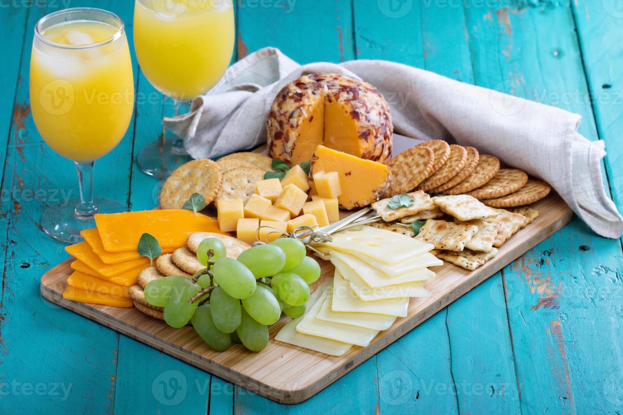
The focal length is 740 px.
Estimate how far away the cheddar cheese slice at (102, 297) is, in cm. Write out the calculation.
Opposite edges: (63, 291), (132, 305)
True size ≈ 18.1 cm
Size in the image = √((132 − 63)² + (305 − 291)²) = 70 px
Depth = focal length × true size ÷ size in the image = 740 × 18.1 ÷ 70 = 191.3 cm
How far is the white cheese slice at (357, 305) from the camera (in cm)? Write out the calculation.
Opposite edges: (333, 292), (408, 298)
True size ≈ 18.8 cm
Size in the image = √((408 − 333)² + (298 − 292)²) = 75 px
Depth = focal length × true size ÷ size in the image = 740 × 18.8 ÷ 75 = 185.5 cm
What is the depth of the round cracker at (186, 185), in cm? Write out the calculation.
Opposite edges: (162, 185), (221, 185)
True size ≈ 18.2 cm
Size in the image = 221 − 162 = 59 px
Depth = focal length × true size ÷ size in the image = 740 × 18.2 ÷ 59 = 228.3 cm
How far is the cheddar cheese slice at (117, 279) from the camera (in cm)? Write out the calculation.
Opposite edges: (71, 263), (148, 266)
True size ≈ 20.3 cm
Size in the image = √((148 − 71)² + (266 − 263)²) = 77 px
Depth = focal length × true size ÷ size in the image = 740 × 20.3 ÷ 77 = 195.1 cm
